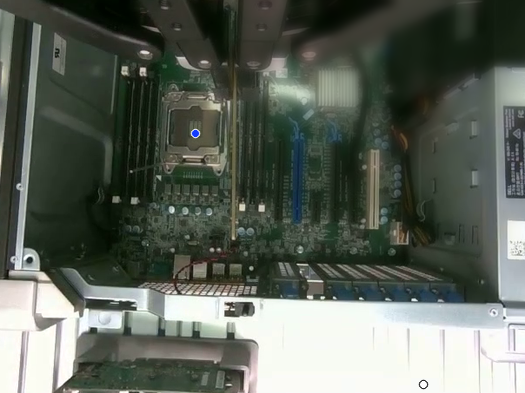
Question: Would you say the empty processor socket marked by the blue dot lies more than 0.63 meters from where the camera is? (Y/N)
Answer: N

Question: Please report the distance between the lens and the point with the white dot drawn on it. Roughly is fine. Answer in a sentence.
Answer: The point with the white dot drawn on it sits about 0.38 meters away.

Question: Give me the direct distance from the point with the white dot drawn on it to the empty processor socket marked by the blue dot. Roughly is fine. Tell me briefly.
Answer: 0.38 meters or so.

